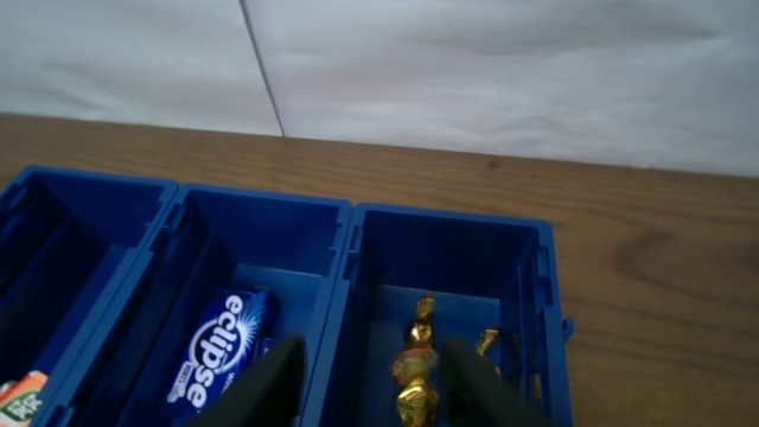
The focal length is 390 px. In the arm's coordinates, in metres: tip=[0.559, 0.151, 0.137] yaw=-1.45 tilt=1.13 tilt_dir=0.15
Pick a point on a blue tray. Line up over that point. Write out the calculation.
Blue tray: pixel (476, 259)
Going straight down, the gripper lands at: (390, 424)
Error right in the picture ~ 0.049 m
Error up in the picture ~ 0.079 m
Picture right, in the arm's axes = (cos(yaw), sin(yaw)) = (cos(-1.45), sin(-1.45)) = (0.121, -0.993)
Picture up, in the arm's axes = (-sin(yaw), cos(yaw)) = (0.993, 0.121)
Move = error right * picture right + error up * picture up = 0.049 * (0.121, -0.993) + 0.079 * (0.993, 0.121) = (0.084, -0.039) m
Goal = tip + move = (0.559, 0.151) + (0.084, -0.039) = (0.643, 0.112) m
Distance to move = sqrt(0.084**2 + (-0.039)**2) = 0.093 m
Lined up to begin with (within 0.02 m)? 0.093 >= 0.02, so no
